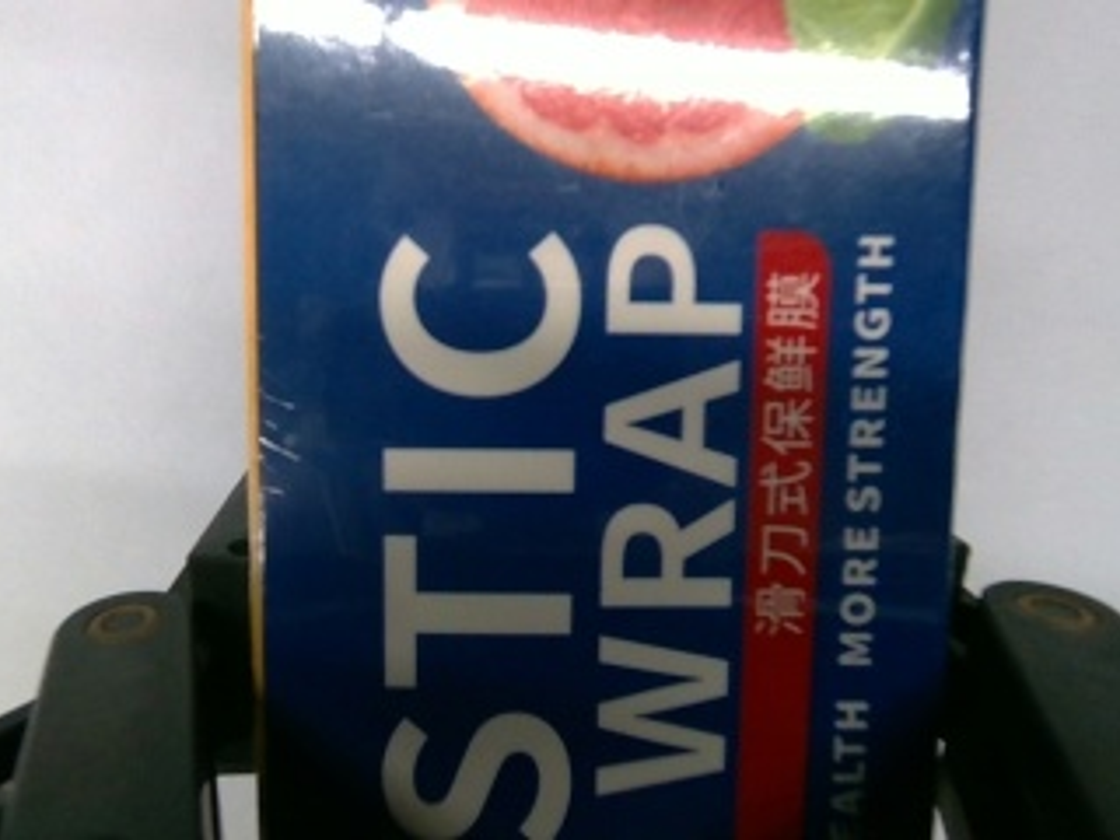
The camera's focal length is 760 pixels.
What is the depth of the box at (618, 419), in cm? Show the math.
True size: about 6.0 cm
Edges: (253, 419), (953, 419)
Size in the image = 953 - 253 = 700 px
Depth = focal length * true size / size in the image = 760 * 6.0 / 700 = 6.5 cm
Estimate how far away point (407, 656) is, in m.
0.07
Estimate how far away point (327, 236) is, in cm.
6.5
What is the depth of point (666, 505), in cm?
6.6
